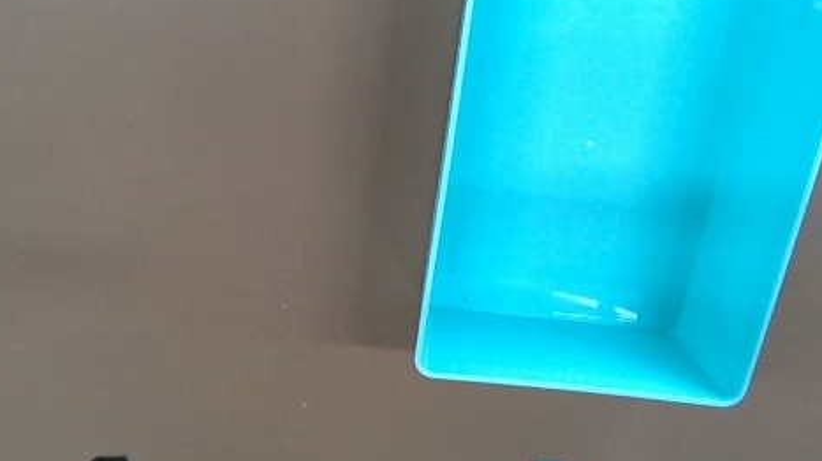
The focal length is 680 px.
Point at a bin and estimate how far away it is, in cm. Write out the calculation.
Location: (799, 157)
Edge pixels: (448, 125), (816, 177)
Span in pixels = √((816 - 448)² + (177 - 125)²) = 372 px
Real span ≈ 24.9 cm
Depth = focal length · real span / span in pixels = 680 · 24.9 / 372 = 45.5 cm
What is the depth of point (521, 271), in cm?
56.7
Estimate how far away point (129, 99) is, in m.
0.523
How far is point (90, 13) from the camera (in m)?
0.504
